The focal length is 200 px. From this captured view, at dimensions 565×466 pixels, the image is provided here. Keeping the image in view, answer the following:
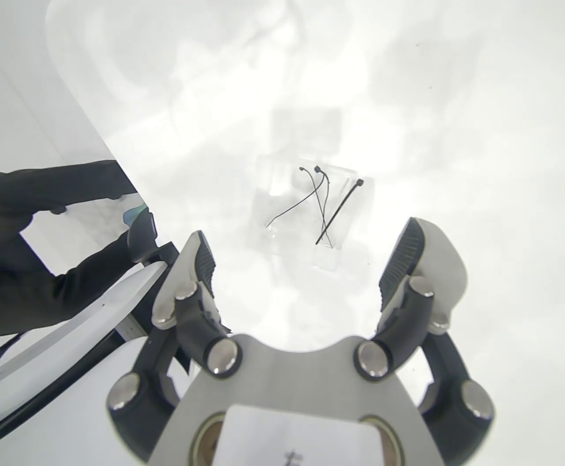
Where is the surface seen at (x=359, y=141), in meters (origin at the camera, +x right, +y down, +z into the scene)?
(0.057, -0.073, 0.187)

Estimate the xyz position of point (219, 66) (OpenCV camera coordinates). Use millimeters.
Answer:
(-76, -143, 186)

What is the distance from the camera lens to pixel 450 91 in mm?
163

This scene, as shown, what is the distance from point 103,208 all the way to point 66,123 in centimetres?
46.0

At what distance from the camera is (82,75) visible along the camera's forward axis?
0.205 meters

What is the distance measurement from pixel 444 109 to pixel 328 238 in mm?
158

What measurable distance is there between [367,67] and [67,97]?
59.65 inches

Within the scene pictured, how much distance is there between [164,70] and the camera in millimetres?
194

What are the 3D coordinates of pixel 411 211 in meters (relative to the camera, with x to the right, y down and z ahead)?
(0.114, -0.007, 0.199)

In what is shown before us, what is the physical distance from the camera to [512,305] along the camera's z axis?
0.212m

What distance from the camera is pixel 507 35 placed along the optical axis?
147 millimetres

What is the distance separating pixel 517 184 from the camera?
6.96 inches

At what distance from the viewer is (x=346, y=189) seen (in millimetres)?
203

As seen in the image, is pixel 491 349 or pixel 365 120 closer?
pixel 365 120

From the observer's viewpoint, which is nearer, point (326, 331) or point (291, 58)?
point (291, 58)

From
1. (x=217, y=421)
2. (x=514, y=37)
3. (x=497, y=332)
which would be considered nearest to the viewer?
(x=217, y=421)

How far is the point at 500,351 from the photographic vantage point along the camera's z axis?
233 mm

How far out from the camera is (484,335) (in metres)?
0.229

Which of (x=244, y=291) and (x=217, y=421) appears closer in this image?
(x=217, y=421)

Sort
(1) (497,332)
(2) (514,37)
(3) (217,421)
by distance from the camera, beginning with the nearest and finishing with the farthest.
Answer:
(3) (217,421) → (2) (514,37) → (1) (497,332)

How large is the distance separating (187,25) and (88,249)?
5.304ft

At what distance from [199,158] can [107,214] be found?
1297mm

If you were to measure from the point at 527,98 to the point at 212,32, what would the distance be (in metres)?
0.271
